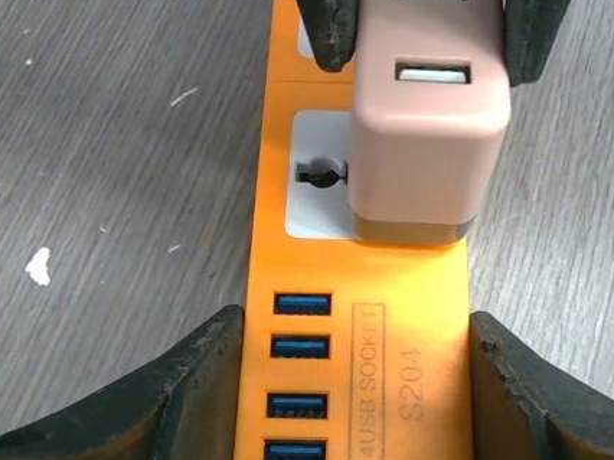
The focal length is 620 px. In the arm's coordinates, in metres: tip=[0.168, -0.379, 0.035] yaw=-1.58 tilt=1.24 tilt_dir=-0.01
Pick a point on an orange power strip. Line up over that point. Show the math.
Orange power strip: pixel (352, 426)
Spot straight below the gripper: (352, 325)
Error right in the picture ~ 0.000 m
Error up in the picture ~ -0.025 m
Picture right, in the arm's axes = (cos(yaw), sin(yaw)) = (cos(-1.58), sin(-1.58)) = (-0.009, -1.000)
Picture up, in the arm's axes = (-sin(yaw), cos(yaw)) = (1.000, -0.009)
Move = error right * picture right + error up * picture up = 0.000 * (-0.009, -1.000) + (-0.025) * (1.000, -0.009) = (-0.025, 0.000) m
New position = tip + move = (0.168, -0.379) + (-0.025, 0.000) = (0.143, -0.379) m
Length of the move = sqrt((-0.025)**2 + 0.000**2) = 0.025 m
Lined up before the move (within 0.02 m)? 0.025 >= 0.02, so no
